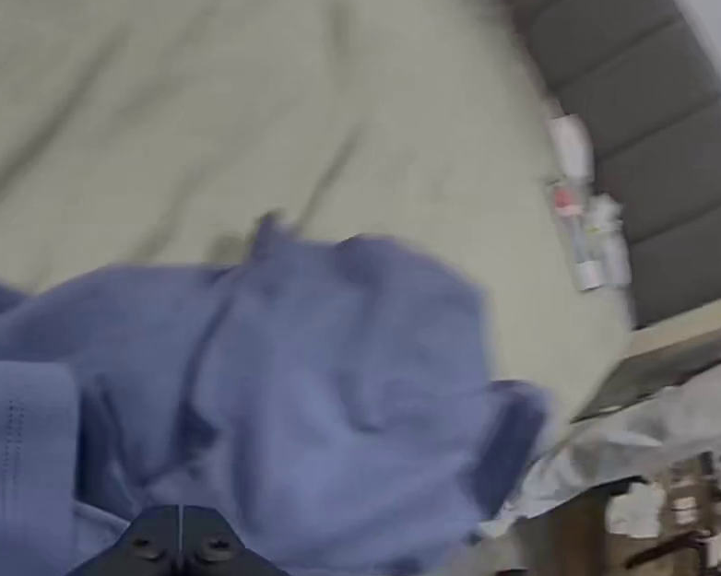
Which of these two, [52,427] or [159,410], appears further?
[159,410]

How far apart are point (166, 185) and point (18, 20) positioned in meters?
0.098

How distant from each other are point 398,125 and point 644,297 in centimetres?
74.2

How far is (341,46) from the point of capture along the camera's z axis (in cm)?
37.2

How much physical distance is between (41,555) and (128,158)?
15.3 centimetres

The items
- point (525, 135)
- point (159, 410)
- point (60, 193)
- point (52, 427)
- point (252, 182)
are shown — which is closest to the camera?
point (52, 427)

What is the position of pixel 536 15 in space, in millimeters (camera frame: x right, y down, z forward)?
(398, -542, 979)

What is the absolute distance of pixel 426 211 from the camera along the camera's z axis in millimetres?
385

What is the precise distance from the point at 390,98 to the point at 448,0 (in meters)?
0.426

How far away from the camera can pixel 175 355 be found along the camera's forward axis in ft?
0.486

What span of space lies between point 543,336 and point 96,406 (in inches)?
18.52

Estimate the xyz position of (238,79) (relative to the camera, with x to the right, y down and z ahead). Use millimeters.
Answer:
(-61, -113, 263)

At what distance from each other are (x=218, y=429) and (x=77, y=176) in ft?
0.355

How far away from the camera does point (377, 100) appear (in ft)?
1.265

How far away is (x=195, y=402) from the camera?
14.2 centimetres

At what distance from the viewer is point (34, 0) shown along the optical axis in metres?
0.174

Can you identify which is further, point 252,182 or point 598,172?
point 598,172

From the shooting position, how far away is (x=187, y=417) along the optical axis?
0.142 meters

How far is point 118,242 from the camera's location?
0.178 metres

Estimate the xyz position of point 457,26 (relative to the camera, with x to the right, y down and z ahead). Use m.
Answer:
(0.156, -0.357, 0.683)

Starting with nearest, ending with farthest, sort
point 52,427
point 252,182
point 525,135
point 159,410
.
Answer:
1. point 52,427
2. point 159,410
3. point 252,182
4. point 525,135

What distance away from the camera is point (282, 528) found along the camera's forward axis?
0.477 ft

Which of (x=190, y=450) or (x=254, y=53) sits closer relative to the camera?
(x=190, y=450)
